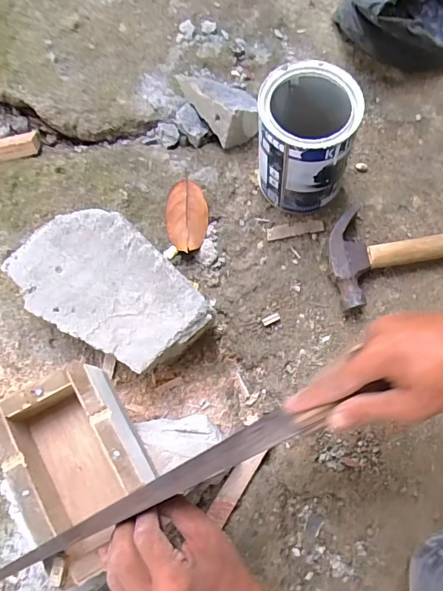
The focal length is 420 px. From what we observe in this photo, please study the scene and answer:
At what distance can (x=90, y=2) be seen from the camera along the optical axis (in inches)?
27.63

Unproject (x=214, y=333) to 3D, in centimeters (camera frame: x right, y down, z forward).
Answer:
(-0.6, 5.1, 52.9)

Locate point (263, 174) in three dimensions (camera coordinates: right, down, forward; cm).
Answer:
(5.5, -14.5, 53.2)

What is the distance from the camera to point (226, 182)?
58.4cm

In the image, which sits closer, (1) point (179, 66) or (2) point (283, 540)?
(2) point (283, 540)

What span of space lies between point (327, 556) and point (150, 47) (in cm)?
72.1

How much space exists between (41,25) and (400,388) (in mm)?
727

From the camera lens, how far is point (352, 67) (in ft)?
2.074

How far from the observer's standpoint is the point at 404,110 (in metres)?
0.598

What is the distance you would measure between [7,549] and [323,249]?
19.74 inches

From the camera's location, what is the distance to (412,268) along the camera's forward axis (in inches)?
20.41

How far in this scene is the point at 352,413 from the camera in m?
0.289

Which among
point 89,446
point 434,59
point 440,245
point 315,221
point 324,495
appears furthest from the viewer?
point 434,59

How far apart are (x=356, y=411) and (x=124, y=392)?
298mm

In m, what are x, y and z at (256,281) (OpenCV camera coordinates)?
(0.048, -0.014, 0.535)

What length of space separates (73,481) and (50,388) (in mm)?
90

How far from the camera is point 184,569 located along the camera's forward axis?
0.281 m

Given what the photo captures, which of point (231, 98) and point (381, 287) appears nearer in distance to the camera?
point (381, 287)

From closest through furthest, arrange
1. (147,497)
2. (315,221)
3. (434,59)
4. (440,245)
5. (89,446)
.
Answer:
(147,497)
(89,446)
(440,245)
(315,221)
(434,59)

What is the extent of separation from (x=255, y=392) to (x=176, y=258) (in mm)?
199

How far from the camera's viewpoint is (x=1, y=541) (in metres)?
0.465

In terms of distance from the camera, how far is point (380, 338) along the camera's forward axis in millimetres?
280

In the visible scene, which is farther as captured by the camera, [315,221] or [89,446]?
[315,221]
